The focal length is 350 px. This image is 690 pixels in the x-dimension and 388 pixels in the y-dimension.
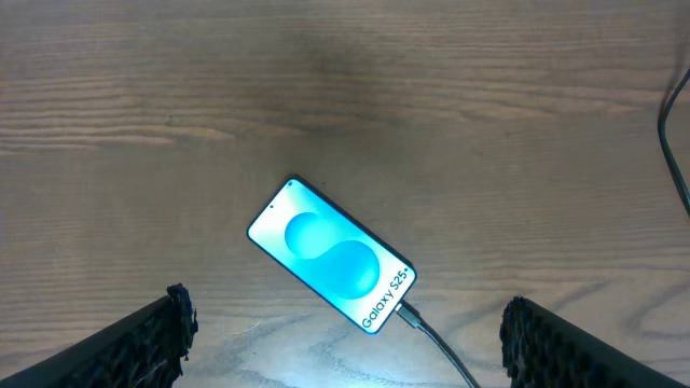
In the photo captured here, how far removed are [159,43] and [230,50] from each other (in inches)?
3.02

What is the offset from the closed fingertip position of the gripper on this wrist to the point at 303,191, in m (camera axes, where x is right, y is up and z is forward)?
(-0.042, 0.037, 0.246)

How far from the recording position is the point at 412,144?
36.6 centimetres

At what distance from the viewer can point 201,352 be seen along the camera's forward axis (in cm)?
32.1

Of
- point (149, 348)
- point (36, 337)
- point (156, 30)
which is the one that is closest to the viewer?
point (149, 348)

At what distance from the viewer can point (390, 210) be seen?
352mm

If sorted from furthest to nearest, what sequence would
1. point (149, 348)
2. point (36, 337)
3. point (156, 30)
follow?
1. point (156, 30)
2. point (36, 337)
3. point (149, 348)

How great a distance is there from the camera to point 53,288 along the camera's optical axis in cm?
32.5

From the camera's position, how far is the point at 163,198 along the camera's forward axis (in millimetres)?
344

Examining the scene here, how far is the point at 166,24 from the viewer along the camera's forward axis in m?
0.38

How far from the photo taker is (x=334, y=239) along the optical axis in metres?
0.34

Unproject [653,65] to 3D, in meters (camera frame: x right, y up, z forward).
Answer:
(0.351, 0.148, 0.397)

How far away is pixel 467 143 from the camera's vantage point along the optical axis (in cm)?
36.9

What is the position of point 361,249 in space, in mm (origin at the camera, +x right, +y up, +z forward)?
(13, -52, 333)

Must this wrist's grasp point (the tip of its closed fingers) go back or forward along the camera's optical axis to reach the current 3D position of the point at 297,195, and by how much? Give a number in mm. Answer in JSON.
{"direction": "forward", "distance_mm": 245}

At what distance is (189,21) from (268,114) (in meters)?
0.14

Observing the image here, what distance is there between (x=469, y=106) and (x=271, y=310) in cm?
29.3

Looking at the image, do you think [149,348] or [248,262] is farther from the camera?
[248,262]

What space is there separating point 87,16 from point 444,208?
434mm

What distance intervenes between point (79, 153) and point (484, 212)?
41.4 cm

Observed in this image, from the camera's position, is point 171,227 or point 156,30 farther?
point 156,30

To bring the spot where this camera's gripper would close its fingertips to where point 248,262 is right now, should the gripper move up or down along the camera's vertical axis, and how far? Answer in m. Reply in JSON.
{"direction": "down", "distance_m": 0.032}

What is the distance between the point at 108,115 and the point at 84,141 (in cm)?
3.5

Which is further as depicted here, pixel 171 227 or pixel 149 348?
pixel 171 227

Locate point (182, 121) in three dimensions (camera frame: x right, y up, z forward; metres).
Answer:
(-0.170, 0.075, 0.359)

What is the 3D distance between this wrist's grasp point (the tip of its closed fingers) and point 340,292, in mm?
239

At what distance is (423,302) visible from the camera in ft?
1.11
